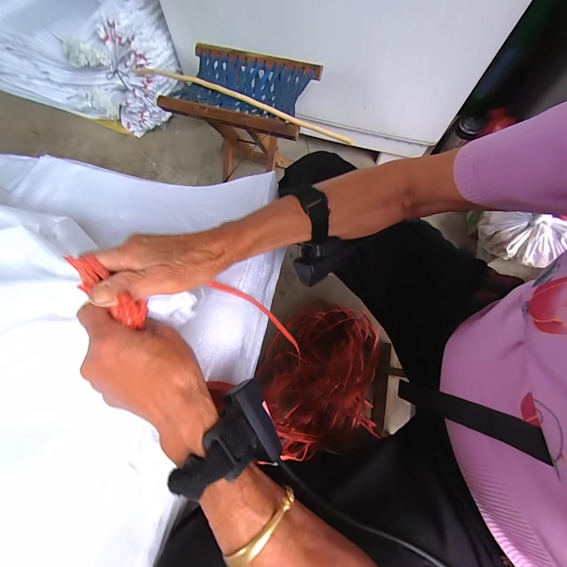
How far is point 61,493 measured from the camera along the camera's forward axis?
12.48 inches

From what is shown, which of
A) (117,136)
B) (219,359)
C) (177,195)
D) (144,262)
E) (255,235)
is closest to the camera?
(144,262)

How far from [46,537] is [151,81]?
996 mm

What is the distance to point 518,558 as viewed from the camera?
252mm

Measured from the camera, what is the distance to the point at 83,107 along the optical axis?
91.8 centimetres

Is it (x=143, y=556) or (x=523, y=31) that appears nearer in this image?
(x=143, y=556)

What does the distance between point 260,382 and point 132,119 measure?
94.8 cm

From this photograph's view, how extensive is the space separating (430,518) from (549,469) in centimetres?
11.7

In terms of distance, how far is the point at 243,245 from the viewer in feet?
0.83

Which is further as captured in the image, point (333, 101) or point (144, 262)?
point (333, 101)

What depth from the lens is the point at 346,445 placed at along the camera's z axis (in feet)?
1.85

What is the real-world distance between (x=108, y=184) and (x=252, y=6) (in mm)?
426

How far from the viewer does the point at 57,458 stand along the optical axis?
1.122 ft

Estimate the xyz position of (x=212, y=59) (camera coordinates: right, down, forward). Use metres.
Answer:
(-0.168, -0.529, 0.615)

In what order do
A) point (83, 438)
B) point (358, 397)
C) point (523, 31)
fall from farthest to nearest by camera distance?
point (523, 31)
point (358, 397)
point (83, 438)

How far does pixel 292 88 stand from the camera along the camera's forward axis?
0.58m

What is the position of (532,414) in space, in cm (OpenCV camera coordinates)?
(22.4, 11.8, 23.4)

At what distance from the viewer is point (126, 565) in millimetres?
218

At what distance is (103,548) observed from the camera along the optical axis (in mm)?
246

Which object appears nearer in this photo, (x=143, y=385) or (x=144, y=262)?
(x=143, y=385)

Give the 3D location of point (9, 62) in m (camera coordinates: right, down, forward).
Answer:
(-0.968, -0.782, 0.920)

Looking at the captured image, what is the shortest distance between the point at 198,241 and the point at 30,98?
1362 mm

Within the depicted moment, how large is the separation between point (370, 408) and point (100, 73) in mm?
1220
